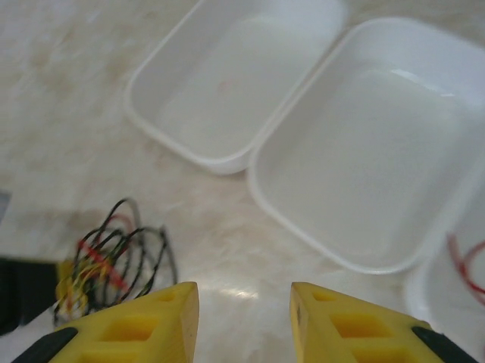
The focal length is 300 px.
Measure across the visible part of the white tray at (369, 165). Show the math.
Actual span ≈ 16.9 cm
Opposite edges: (311, 81), (466, 202)
Span in the image = sqrt((466 - 311)^2 + (202 - 81)^2) = 197 px
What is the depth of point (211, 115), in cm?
36.4
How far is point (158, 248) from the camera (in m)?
0.32
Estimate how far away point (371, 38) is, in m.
0.32
